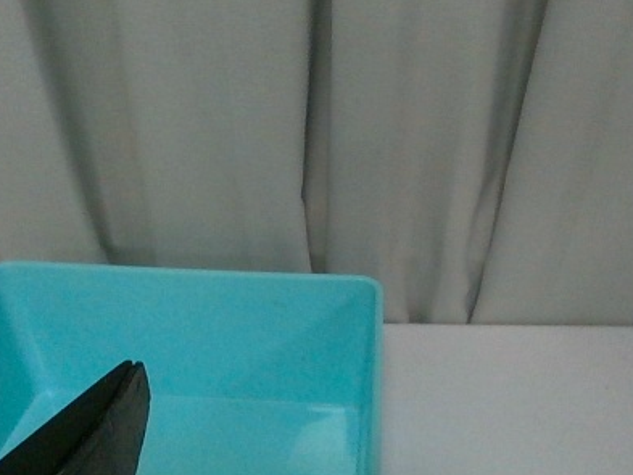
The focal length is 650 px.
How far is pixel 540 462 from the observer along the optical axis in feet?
1.310

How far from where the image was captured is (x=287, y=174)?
410 mm

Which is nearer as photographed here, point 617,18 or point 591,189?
point 617,18

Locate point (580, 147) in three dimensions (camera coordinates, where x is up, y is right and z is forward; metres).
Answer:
(0.056, 0.165, 0.394)

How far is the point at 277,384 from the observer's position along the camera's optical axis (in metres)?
0.427

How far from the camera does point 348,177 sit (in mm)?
421

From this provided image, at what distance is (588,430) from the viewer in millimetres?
420

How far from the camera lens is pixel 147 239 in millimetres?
468

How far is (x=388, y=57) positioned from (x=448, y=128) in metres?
0.060

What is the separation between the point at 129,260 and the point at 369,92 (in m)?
0.223

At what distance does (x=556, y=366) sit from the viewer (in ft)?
1.544

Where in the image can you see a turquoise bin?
(226, 318)

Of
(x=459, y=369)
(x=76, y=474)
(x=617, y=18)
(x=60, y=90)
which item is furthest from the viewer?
(x=459, y=369)

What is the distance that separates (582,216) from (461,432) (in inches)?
6.54

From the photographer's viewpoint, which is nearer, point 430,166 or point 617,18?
point 617,18

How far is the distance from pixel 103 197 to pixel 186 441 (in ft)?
0.577

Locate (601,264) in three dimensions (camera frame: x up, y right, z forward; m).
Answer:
(-0.020, 0.207, 0.459)

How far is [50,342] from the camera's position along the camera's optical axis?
424 millimetres
